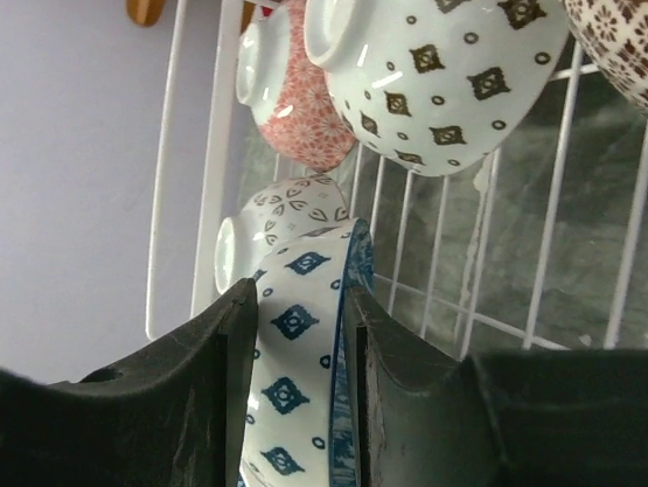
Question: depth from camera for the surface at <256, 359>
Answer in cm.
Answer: 15 centimetres.

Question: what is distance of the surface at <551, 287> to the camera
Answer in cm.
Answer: 19 centimetres.

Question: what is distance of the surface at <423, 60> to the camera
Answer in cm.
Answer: 14 centimetres.

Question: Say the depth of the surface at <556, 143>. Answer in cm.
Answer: 19 centimetres.

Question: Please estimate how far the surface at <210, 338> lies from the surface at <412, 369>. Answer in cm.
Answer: 4 centimetres.

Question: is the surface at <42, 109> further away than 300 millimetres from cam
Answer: Yes.

